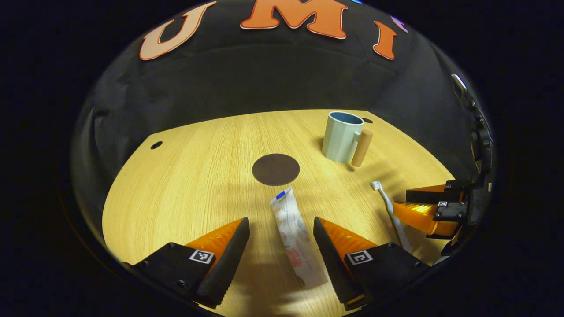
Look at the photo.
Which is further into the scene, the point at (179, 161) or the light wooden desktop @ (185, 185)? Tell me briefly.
The point at (179, 161) is farther.
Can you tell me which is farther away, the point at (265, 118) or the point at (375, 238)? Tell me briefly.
The point at (265, 118) is deeper.
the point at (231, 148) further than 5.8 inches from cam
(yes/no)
Yes
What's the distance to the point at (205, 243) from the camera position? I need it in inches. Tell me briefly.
Around 3.3 inches.
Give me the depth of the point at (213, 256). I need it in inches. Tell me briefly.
2.5 inches or so.
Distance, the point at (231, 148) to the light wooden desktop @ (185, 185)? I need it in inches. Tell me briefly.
Looks like 5.6 inches.
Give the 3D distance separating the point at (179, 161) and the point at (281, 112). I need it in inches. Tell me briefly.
My estimate is 15.6 inches.
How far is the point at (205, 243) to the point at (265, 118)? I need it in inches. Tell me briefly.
Straight line: 17.7 inches.
